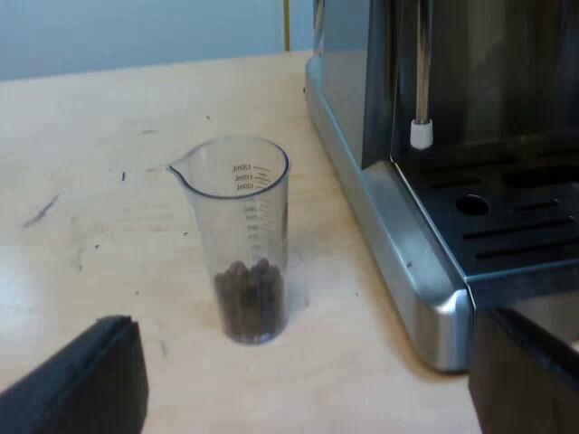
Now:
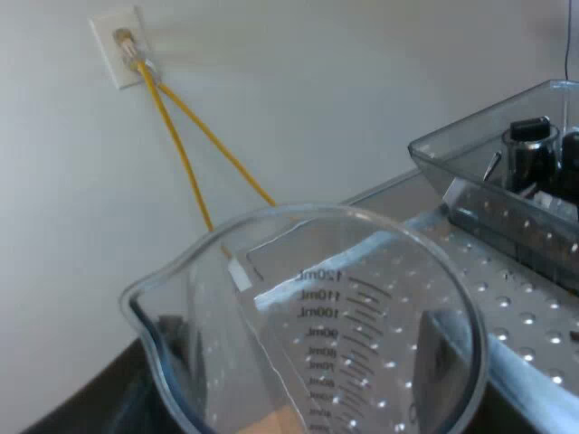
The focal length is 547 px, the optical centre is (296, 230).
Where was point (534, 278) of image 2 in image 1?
out of view
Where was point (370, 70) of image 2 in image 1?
out of view
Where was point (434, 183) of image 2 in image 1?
out of view
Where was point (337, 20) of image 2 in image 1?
out of view
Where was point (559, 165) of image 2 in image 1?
out of view
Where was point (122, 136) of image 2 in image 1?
out of view
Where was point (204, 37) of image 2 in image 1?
out of view
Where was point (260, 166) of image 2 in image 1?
out of view
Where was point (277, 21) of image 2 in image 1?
out of view
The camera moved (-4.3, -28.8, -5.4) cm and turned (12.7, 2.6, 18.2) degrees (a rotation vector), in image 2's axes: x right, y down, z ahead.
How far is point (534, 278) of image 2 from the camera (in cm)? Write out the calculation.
Same point in image 1: out of view, so can't triangulate
Estimated depth ≈ 31.6 cm
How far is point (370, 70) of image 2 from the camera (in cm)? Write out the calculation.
Same point in image 1: out of view, so can't triangulate
Estimated depth ≈ 113.5 cm
